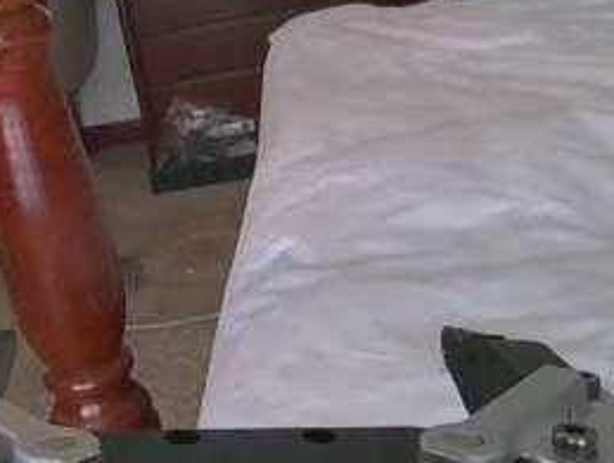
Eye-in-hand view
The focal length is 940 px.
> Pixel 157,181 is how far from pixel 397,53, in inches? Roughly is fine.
Approximately 73 in.
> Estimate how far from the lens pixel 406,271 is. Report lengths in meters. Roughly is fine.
Approximately 0.65 m.
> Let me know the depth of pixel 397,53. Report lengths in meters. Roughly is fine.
Approximately 1.37 m.
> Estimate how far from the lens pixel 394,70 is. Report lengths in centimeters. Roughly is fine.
Approximately 126 cm.
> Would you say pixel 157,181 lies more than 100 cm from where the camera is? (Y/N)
Y.
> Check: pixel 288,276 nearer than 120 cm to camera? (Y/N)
Y.
